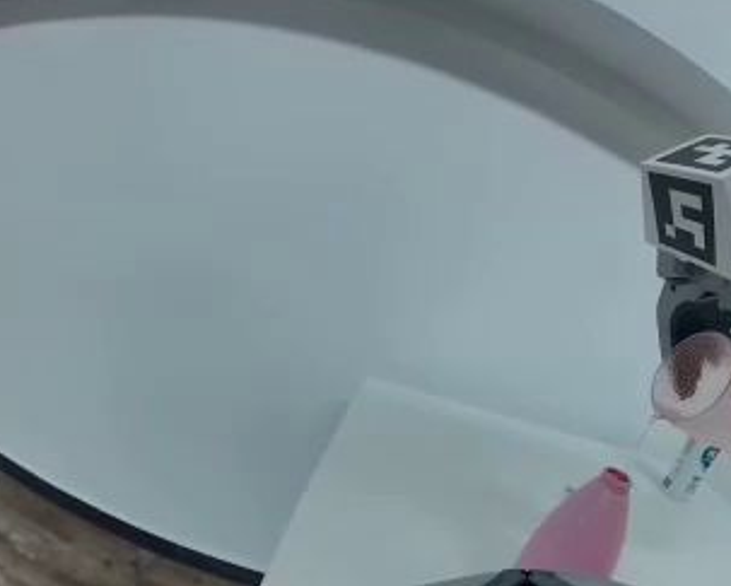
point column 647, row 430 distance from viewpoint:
0.606 meters
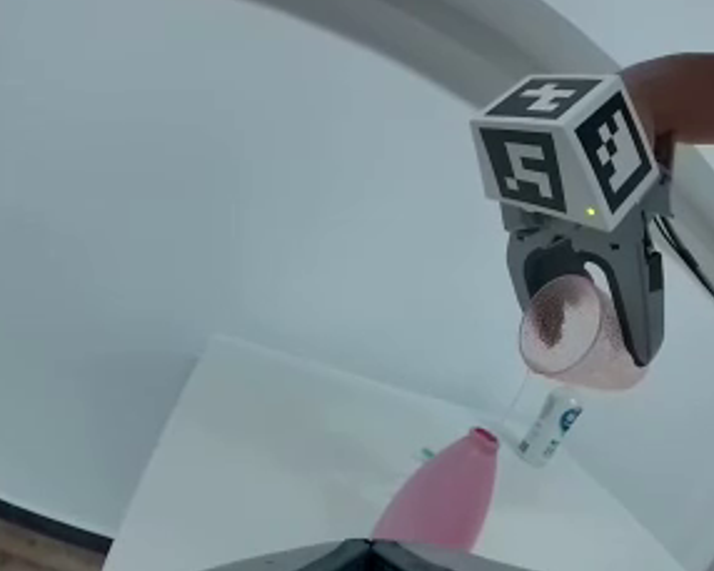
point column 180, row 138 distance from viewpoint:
0.627 meters
